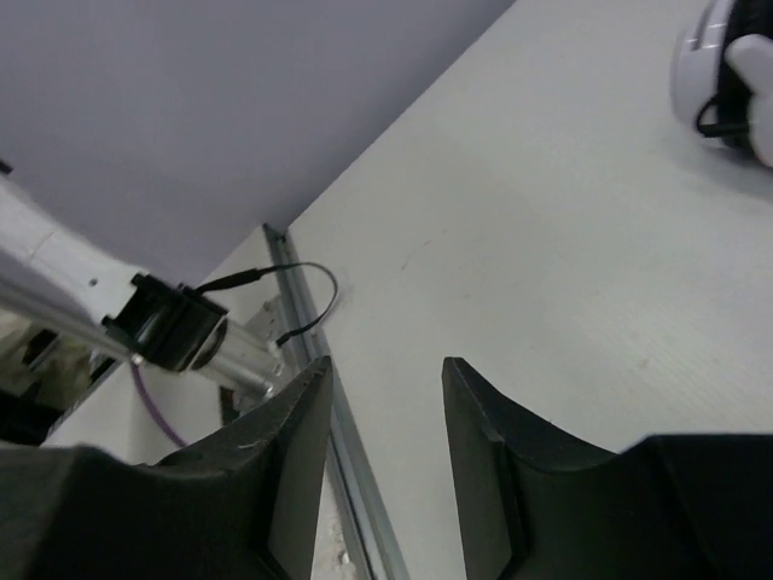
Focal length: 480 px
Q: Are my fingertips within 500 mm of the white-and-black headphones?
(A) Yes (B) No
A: A
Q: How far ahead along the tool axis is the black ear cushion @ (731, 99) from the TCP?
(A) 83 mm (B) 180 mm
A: B
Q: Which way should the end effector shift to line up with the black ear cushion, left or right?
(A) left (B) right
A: B
